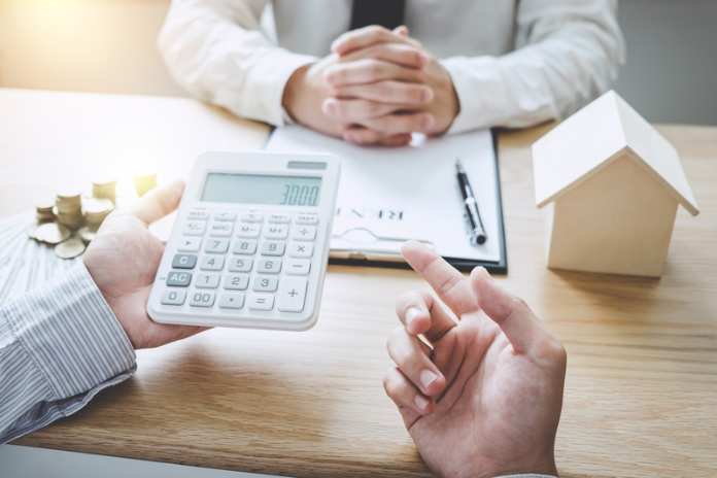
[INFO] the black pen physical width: 11mm.
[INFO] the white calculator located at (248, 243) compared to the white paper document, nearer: The white calculator.
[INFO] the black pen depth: 950mm.
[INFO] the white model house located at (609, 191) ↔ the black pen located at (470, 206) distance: 136mm.
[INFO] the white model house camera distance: 866mm.
